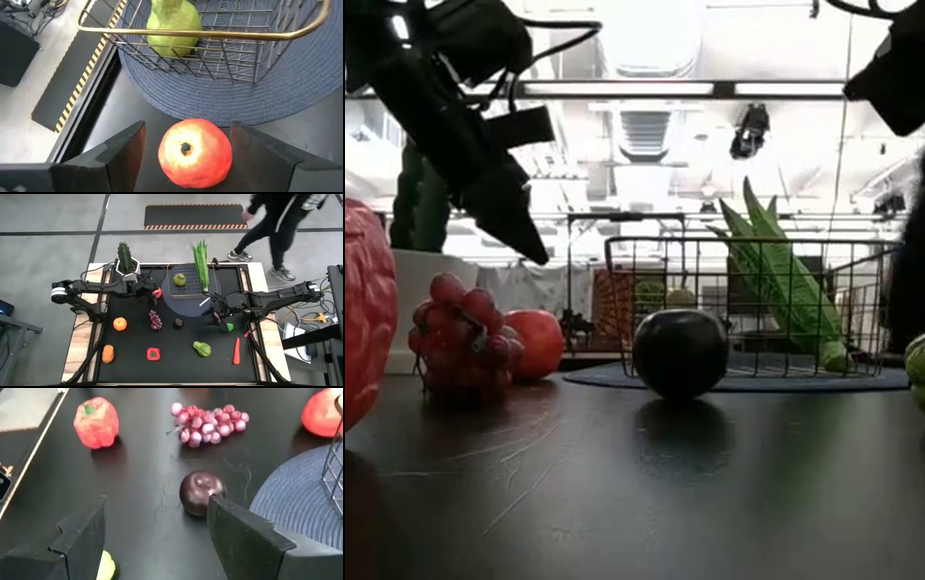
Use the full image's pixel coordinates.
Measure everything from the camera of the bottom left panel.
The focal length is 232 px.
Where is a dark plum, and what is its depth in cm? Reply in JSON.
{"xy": [200, 493], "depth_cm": 28.1}
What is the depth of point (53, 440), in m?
0.47
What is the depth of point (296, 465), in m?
0.33
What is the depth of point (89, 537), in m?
0.08
